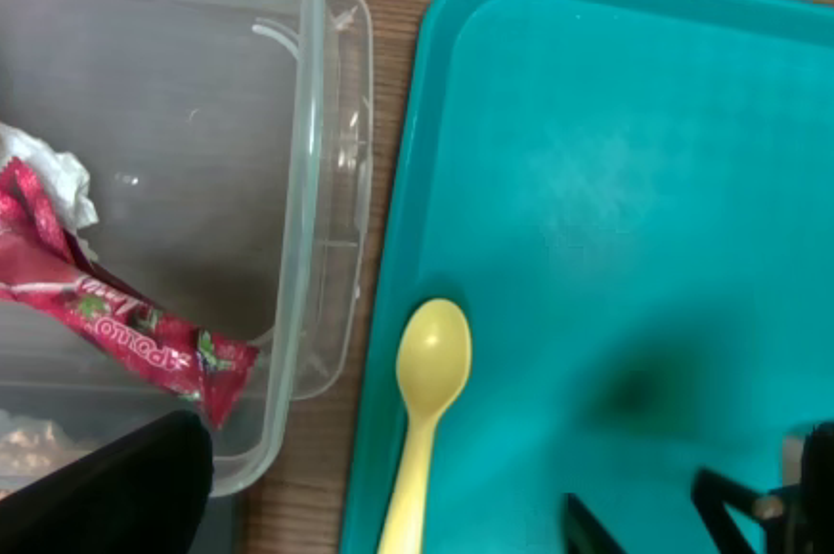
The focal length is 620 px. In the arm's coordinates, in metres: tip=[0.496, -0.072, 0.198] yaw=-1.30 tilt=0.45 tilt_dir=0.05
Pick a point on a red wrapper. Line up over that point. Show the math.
Red wrapper: at (87, 297)
Going straight down, the gripper lands at: (461, 292)
Offset right in the picture ~ -0.133 m
Offset up in the picture ~ 0.006 m
Picture right, in the arm's axes = (cos(yaw), sin(yaw)) = (cos(-1.30), sin(-1.30)) = (0.267, -0.964)
Picture up, in the arm's axes = (-sin(yaw), cos(yaw)) = (0.964, 0.267)
Move = offset right * picture right + offset up * picture up = -0.133 * (0.267, -0.964) + 0.006 * (0.964, 0.267) = (-0.030, 0.130) m
Goal = tip + move = (0.496, -0.072) + (-0.030, 0.130) = (0.466, 0.058) m
Length of the move = sqrt((-0.030)**2 + 0.130**2) = 0.133 m
Lined up to begin with (within 0.02 m)? 0.133 >= 0.02, so no
